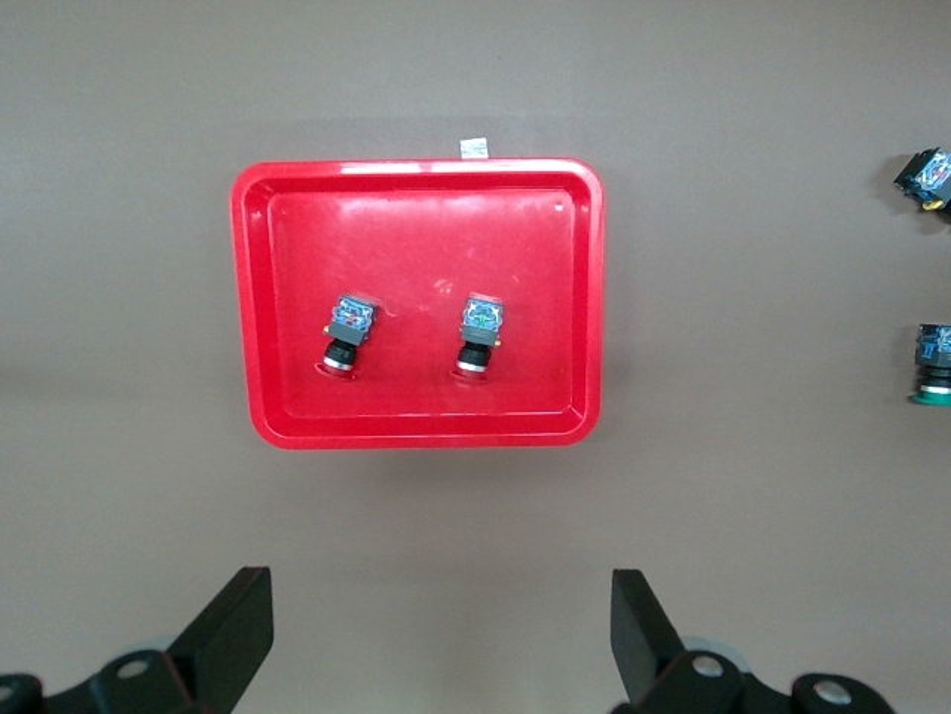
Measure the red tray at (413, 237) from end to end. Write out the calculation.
Actual size ≈ 32.9 cm
Edge pixels: (241, 306), (602, 301)
Size in the image = √((602 − 241)² + (306 − 301)²) = 361 px
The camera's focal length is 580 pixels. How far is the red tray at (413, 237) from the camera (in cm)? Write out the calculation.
Depth = focal length × actual size ÷ size in the image = 580 × 32.9 ÷ 361 = 52.9 cm
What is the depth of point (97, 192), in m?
0.528
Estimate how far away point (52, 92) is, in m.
0.510
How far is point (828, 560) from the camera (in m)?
0.609
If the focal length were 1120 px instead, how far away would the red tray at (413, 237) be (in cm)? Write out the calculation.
Depth = focal length × actual size ÷ size in the image = 1120 × 32.9 ÷ 361 = 102.1 cm
